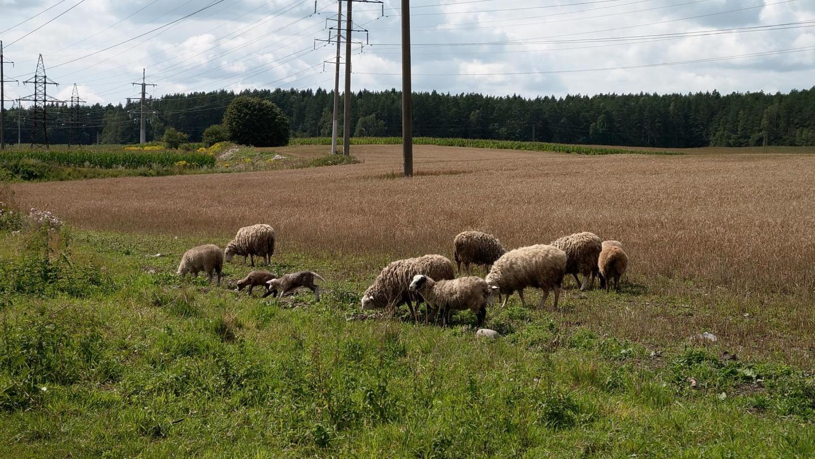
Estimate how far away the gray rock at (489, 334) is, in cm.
907.0
